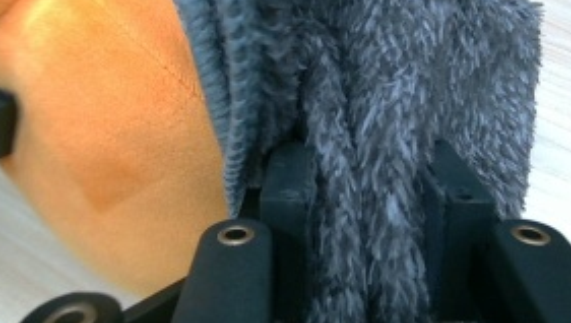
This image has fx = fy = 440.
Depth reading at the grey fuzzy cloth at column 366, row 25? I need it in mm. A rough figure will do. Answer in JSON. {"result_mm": 89}
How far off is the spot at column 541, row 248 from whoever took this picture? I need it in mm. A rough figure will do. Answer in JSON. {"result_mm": 66}
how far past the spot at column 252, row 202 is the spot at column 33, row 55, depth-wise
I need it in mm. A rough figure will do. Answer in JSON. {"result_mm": 24}
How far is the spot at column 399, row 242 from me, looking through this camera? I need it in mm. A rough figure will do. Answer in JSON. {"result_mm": 82}
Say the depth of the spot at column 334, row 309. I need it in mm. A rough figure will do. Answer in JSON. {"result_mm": 81}
